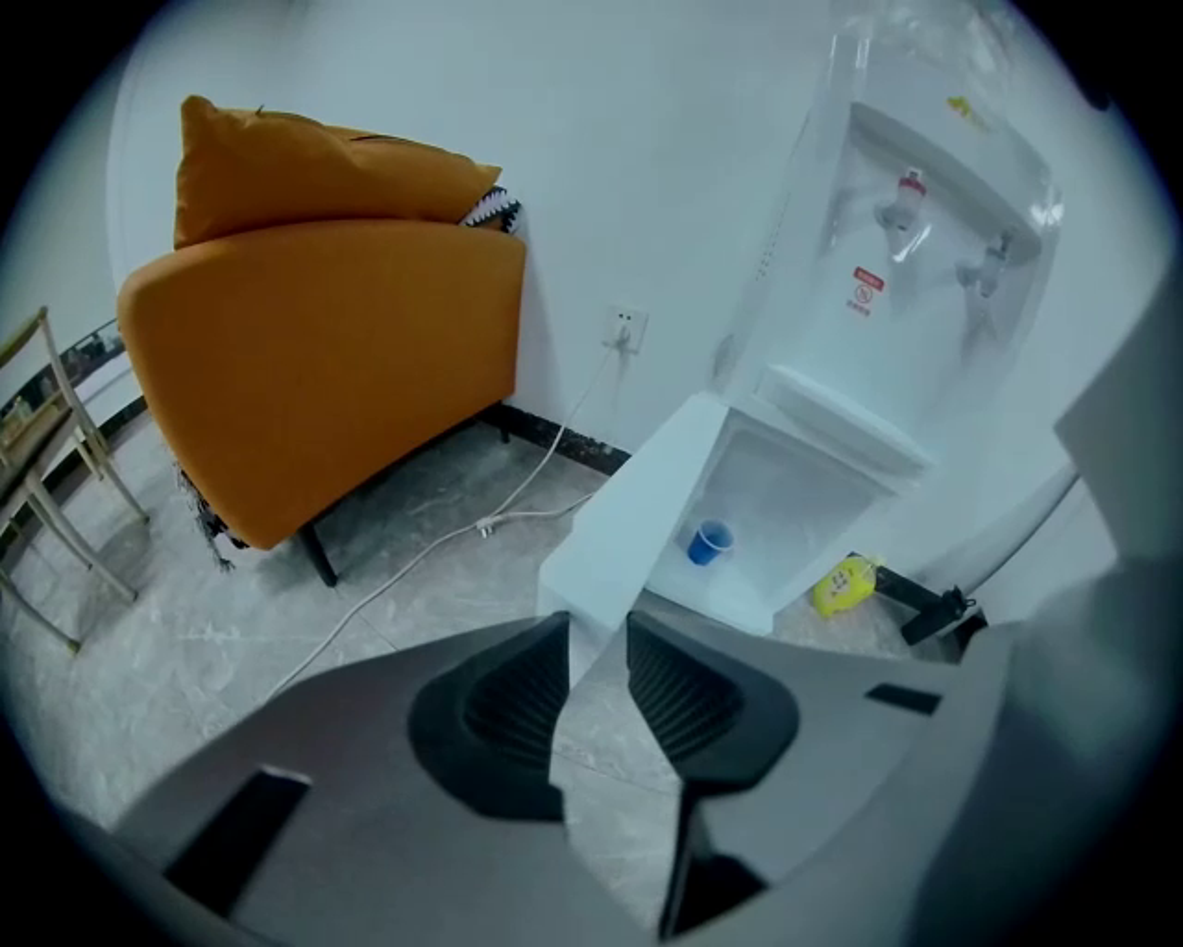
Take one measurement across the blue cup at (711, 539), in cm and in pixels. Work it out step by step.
True size: about 8.9 cm
Endpoints: (691, 560), (725, 526)
Size in pixels = sqrt((725 - 691)^2 + (560 - 526)^2) = 48 px
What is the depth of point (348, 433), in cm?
33.8
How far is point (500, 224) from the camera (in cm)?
47.9
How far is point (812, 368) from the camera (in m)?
0.24
